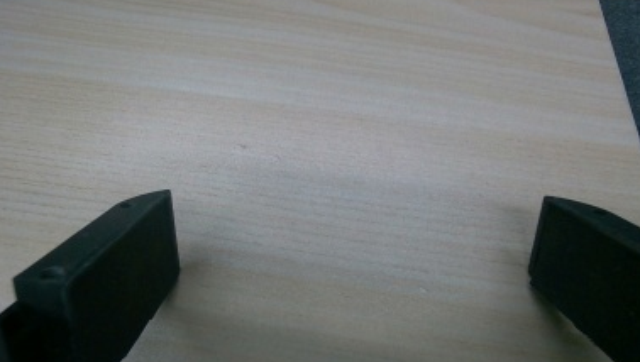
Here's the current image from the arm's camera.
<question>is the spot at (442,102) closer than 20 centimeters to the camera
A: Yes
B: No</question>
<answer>A</answer>
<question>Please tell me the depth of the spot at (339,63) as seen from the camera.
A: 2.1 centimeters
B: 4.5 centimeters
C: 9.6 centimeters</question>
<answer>C</answer>
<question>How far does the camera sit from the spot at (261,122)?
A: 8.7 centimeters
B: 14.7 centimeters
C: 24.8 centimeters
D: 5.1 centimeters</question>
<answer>A</answer>
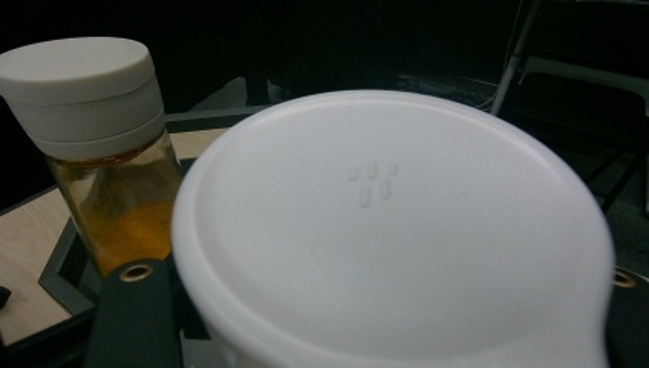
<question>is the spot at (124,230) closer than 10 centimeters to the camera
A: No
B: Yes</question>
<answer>A</answer>
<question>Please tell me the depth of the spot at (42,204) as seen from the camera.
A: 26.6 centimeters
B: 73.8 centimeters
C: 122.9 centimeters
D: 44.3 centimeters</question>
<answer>D</answer>
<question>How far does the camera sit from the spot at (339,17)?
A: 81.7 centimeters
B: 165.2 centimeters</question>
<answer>B</answer>
